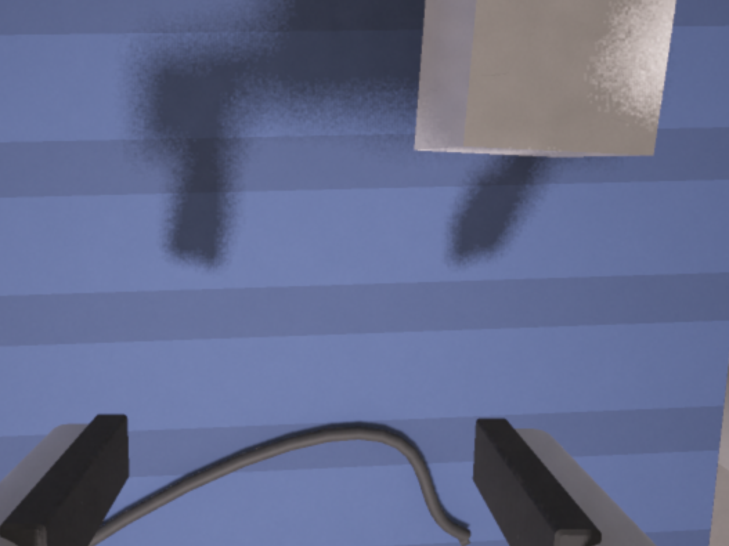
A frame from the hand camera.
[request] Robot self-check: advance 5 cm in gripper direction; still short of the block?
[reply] No.
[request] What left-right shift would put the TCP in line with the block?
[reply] My estimate is 5.6 cm to the right.
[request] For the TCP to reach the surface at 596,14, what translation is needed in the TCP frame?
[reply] The fingertips need to go 6.6 cm to the right, 8.8 cm up and 2.8 cm forward.
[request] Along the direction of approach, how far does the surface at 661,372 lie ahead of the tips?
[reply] 7.9 cm.
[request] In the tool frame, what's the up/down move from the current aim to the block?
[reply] It's 8.1 cm up.
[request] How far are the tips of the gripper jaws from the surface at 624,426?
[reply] roughly 14.2 cm
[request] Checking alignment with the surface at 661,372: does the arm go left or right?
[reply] The answer is right.
